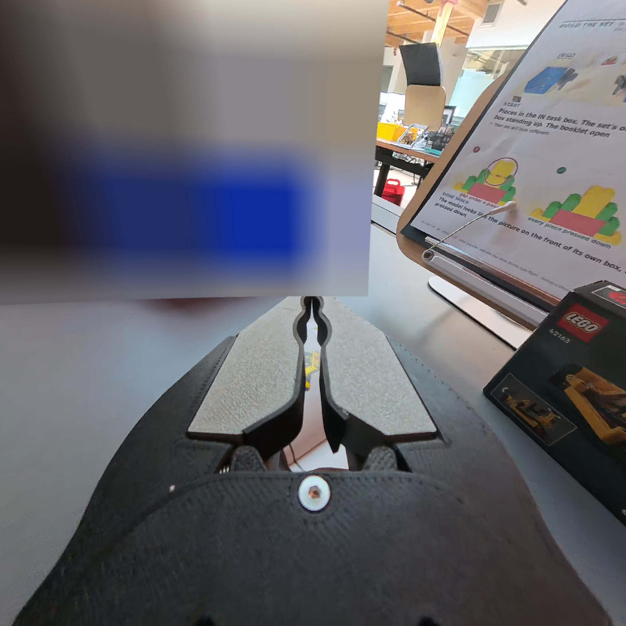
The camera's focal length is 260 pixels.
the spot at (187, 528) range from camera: 2 in
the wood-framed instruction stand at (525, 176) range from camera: 11 in
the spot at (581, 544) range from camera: 7 in
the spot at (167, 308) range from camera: 11 in
